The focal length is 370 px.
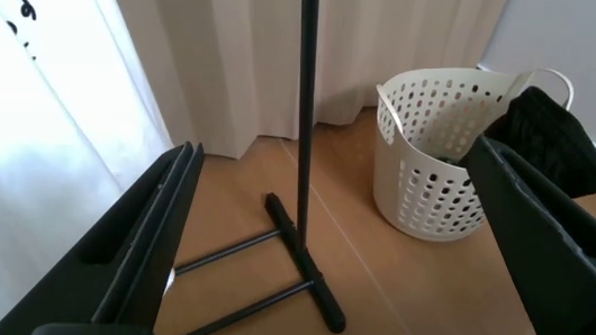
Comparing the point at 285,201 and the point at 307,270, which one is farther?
the point at 285,201

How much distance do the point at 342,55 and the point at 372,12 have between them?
0.142 metres

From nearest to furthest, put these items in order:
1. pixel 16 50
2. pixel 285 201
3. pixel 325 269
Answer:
pixel 16 50, pixel 325 269, pixel 285 201

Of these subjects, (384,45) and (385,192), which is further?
(384,45)

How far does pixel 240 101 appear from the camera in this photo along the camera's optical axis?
103.1 centimetres

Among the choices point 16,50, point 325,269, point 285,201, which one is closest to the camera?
point 16,50

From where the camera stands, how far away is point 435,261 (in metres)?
0.948

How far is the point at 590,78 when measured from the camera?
107.5cm

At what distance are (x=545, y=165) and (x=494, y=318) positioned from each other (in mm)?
380

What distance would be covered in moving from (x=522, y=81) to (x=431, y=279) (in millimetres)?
547

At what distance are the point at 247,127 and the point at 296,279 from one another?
1.564 feet

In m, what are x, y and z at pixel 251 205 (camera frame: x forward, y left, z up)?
(1.064, 0.134, -0.107)

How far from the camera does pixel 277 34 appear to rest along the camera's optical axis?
95.5 cm

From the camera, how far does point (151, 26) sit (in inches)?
31.82

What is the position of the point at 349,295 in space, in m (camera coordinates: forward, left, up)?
(0.885, -0.123, -0.307)

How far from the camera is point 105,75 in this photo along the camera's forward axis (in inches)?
20.52

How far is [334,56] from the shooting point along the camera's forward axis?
3.544ft

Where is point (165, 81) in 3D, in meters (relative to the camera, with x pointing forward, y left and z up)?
(0.904, 0.322, 0.210)

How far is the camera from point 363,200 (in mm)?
1081

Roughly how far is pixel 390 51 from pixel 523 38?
1.577 feet

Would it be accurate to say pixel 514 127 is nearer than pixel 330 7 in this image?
Yes

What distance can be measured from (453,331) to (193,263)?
63.2 centimetres

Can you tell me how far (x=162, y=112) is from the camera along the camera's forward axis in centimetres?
93.4
